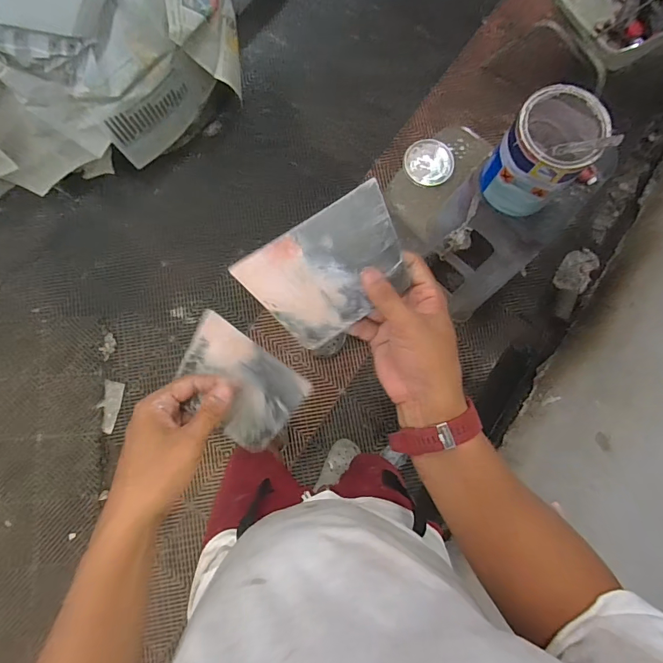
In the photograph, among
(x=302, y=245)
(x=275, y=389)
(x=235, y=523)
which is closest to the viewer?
(x=302, y=245)

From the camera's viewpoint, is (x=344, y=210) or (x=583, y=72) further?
(x=583, y=72)

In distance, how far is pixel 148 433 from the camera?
0.357 m

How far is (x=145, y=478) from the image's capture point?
13.45 inches

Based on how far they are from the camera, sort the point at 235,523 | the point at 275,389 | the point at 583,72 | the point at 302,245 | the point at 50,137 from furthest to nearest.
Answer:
the point at 583,72, the point at 50,137, the point at 235,523, the point at 275,389, the point at 302,245

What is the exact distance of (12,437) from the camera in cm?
137.8

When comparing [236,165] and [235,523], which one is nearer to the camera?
[235,523]

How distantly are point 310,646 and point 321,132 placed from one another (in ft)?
5.462

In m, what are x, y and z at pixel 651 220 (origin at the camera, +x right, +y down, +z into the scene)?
(1.120, -0.390, 1.431)

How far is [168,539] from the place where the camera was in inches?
51.89

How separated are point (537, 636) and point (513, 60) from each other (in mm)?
1788

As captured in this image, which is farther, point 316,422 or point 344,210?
point 316,422

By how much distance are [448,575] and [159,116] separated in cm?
142.5

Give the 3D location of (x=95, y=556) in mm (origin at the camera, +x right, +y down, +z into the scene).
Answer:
(-183, 175, 318)

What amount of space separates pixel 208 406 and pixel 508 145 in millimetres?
748

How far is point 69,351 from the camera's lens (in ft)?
4.664

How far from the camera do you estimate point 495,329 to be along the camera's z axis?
4.904ft

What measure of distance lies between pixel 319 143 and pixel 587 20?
941 mm

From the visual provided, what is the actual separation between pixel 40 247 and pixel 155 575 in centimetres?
117.3

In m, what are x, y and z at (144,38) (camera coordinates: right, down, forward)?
(-0.499, -0.781, 1.091)

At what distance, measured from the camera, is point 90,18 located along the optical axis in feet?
3.276

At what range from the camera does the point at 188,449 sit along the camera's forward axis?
1.174 feet

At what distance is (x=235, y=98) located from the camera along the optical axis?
4.986ft
